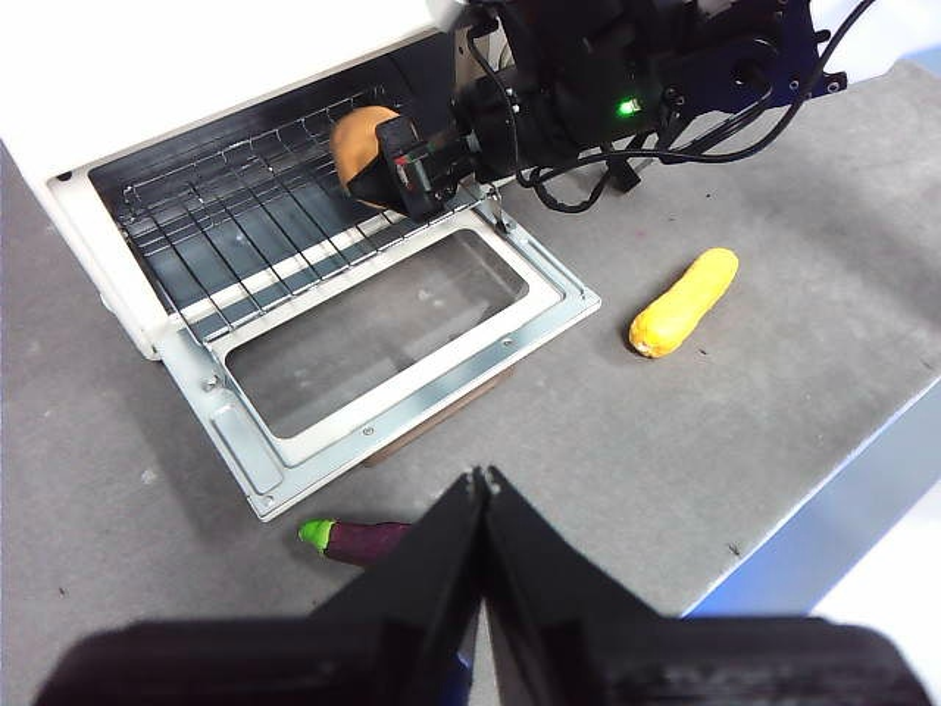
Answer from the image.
Input: Tell me whether the potato located at (362, 138) is left or right of the end effector.
A: right
B: left
Output: B
Input: distance from camera to the potato located at (362, 138)?
A: 851mm
B: 1614mm
C: 449mm
D: 237mm
Output: C
